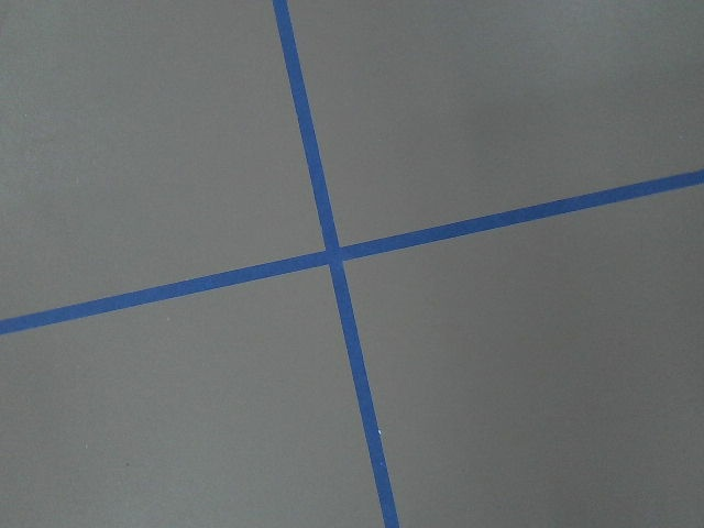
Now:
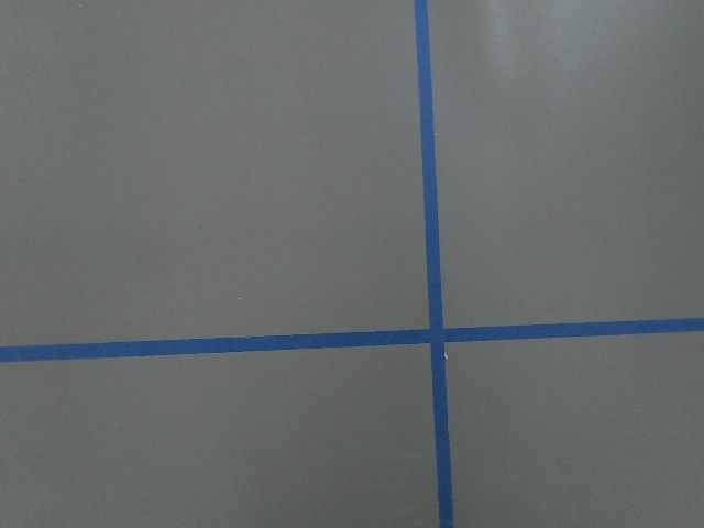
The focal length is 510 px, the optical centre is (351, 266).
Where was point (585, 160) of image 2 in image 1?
out of view
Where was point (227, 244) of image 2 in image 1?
[655, 90]
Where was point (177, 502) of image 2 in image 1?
[661, 329]
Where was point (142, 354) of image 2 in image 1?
[602, 204]
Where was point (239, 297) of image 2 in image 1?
[676, 137]
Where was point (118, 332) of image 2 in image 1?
[576, 188]
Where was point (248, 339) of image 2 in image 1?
[692, 174]
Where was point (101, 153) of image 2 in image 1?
[524, 25]
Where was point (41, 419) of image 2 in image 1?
[527, 276]
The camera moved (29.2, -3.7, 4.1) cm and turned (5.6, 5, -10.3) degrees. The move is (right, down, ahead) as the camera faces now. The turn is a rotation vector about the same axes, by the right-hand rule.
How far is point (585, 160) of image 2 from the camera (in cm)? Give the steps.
Same point in image 1: out of view, so can't triangulate
Depth: about 39.3 cm
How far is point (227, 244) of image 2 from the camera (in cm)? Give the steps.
Same point in image 1: (655, 90)
Lens distortion: small
Without the rotation = (655, 90) rotated by (-5.6, -5, 10.3) degrees = (612, 200)
Parallax in x = 612 - 227 = 385 px
Pixels from centre = 612 - 351 = 261 px
Depth = (focal length * move right - pixels from centre * move ahead) / parallax = (510 * 29.2 - 261 * 4.1) / 385 = (14892 - 1070.1) / 385 = 13821.9 / 385 = 35.9 cm
